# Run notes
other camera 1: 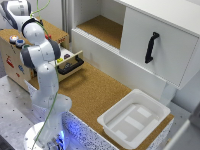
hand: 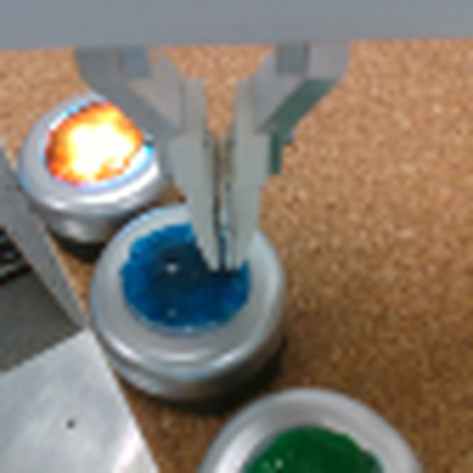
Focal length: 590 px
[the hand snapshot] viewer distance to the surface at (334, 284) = 24.1 cm
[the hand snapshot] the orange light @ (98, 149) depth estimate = 23.3 cm
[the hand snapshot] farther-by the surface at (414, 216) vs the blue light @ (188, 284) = 6.2 cm
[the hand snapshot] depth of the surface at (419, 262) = 24.4 cm
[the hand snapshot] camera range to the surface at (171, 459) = 20.8 cm
